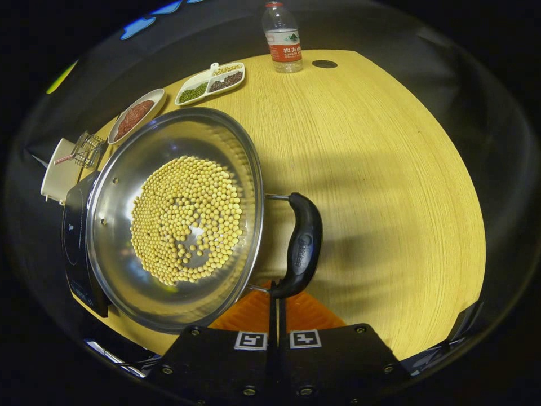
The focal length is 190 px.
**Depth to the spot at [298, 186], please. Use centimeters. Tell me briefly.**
In camera coordinates, the spot at [298, 186] has a depth of 19cm.

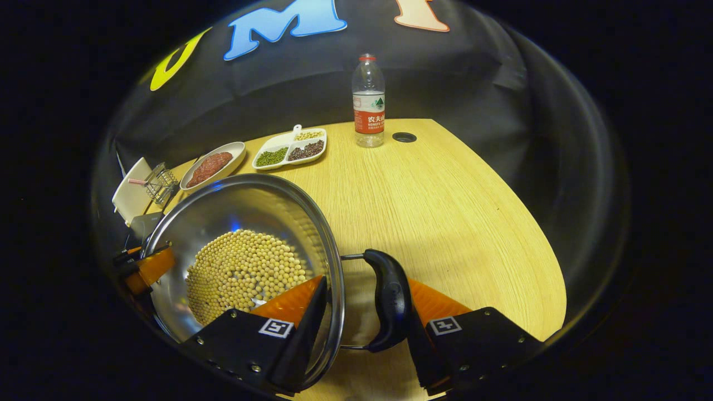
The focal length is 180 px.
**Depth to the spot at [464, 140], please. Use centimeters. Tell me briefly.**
In camera coordinates, the spot at [464, 140] has a depth of 48cm.

